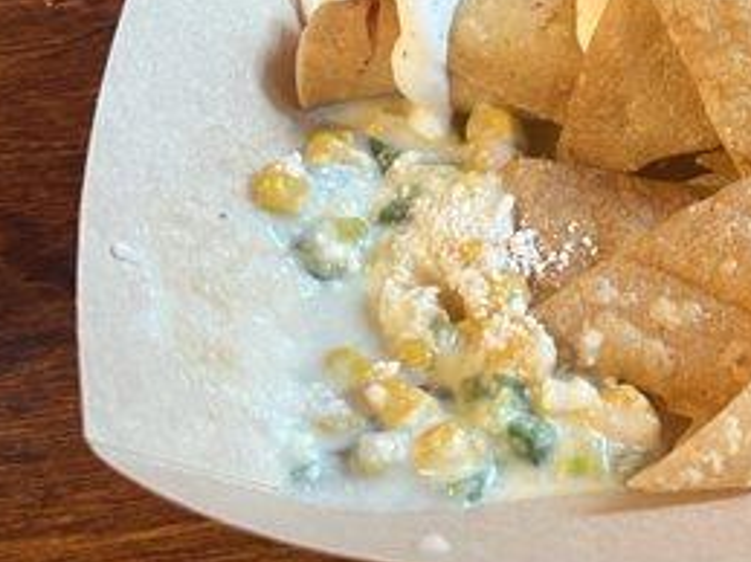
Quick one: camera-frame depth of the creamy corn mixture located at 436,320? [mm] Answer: The depth is 356 mm.
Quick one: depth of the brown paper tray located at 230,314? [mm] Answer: The depth is 346 mm.
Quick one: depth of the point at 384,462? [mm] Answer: The depth is 334 mm.
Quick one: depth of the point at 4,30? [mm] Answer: The depth is 419 mm.
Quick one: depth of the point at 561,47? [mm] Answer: The depth is 384 mm.
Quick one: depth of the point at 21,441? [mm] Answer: The depth is 350 mm.
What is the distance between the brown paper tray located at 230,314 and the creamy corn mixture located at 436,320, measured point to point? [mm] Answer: Close to 33 mm.
